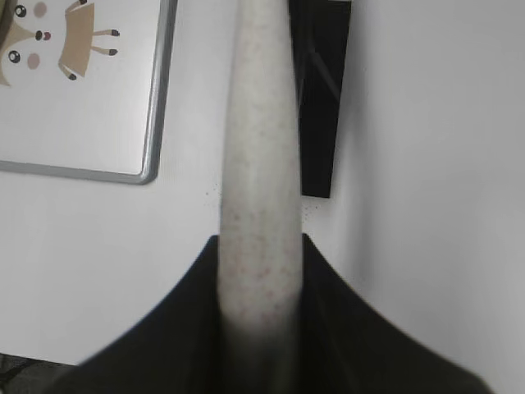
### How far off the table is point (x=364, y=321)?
approx. 24.4cm

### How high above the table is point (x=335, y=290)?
approx. 23.2cm

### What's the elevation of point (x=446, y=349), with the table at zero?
approx. 0.0cm

